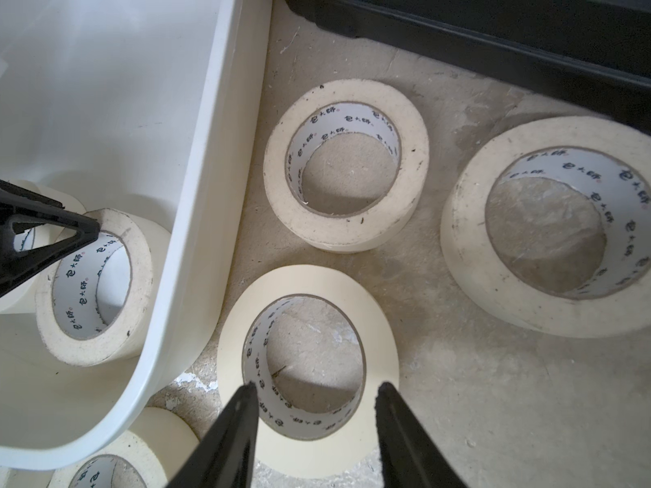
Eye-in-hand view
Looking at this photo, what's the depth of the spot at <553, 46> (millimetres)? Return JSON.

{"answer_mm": 165}

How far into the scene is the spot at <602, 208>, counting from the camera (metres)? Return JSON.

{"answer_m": 0.182}

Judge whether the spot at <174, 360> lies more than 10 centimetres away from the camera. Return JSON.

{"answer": true}

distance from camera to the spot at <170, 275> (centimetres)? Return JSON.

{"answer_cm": 13.5}

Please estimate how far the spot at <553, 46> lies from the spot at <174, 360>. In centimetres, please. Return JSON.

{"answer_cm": 28.1}

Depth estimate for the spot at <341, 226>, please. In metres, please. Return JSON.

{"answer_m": 0.181}

